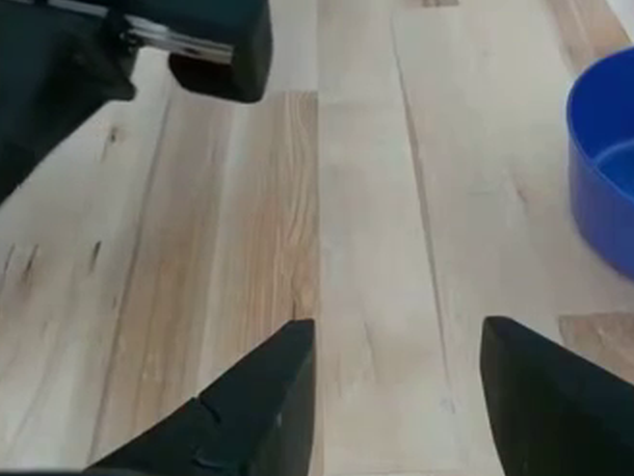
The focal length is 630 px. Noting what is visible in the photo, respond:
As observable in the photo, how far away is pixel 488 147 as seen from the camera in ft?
1.004

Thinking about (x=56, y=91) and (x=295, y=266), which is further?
(x=295, y=266)

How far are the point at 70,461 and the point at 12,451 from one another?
2.1cm

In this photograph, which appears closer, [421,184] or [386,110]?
[421,184]

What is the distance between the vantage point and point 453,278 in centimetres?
25.5

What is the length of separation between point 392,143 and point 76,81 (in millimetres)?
151

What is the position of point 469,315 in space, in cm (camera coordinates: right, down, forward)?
(6.0, 3.0, 24.3)

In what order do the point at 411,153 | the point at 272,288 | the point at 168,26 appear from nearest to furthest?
the point at 168,26 < the point at 272,288 < the point at 411,153

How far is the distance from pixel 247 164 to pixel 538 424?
0.794 feet

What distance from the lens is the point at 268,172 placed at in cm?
30.2

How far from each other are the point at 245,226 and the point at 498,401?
196 mm

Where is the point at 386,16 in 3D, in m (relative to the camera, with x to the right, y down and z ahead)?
(0.044, -0.138, 0.388)

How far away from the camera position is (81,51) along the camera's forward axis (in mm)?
209

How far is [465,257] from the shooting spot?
0.262 m

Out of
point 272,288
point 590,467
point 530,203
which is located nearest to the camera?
point 590,467

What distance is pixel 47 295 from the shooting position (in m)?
0.262

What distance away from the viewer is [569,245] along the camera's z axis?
0.263 metres

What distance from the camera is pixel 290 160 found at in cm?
30.7

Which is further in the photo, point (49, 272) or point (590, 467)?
point (49, 272)

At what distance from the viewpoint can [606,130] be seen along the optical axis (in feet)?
0.925

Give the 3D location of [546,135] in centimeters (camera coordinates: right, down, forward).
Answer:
(11.6, -5.1, 30.9)

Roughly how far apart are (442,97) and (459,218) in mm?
87
